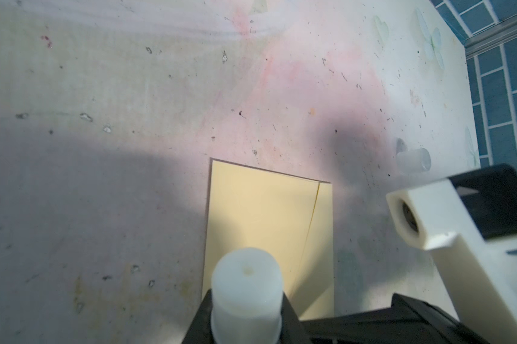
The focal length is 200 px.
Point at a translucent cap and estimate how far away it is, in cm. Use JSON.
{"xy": [414, 164], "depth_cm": 23.0}
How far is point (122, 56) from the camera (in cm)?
10.5
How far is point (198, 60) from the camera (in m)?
0.127
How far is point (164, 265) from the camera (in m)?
0.104
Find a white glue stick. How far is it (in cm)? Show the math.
Position in the image: (247, 283)
Edge pixels: (212, 295), (282, 295)
Span in pixels = 282 − 212 = 70 px
True span ≈ 2.1 cm
Depth = focal length × true span / span in pixels = 200 × 2.1 / 70 = 6.0 cm
